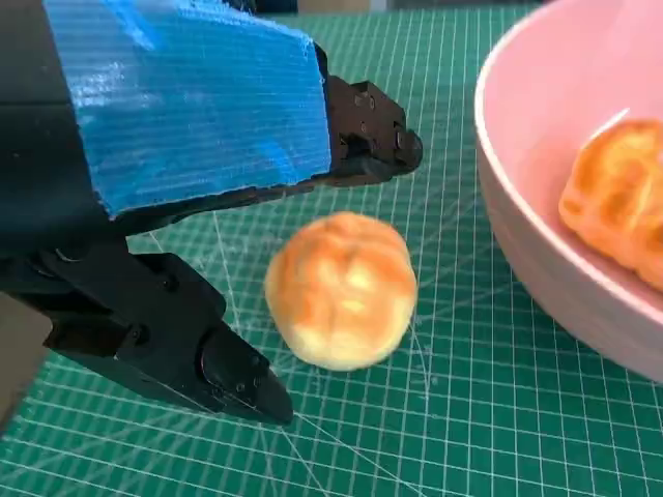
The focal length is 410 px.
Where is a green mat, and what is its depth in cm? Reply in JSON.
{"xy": [466, 434], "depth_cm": 18.0}
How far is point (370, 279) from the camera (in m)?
0.18
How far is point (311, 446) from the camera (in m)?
0.19
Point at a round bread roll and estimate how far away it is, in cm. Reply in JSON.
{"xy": [342, 290], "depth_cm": 17.5}
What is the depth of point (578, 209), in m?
0.19
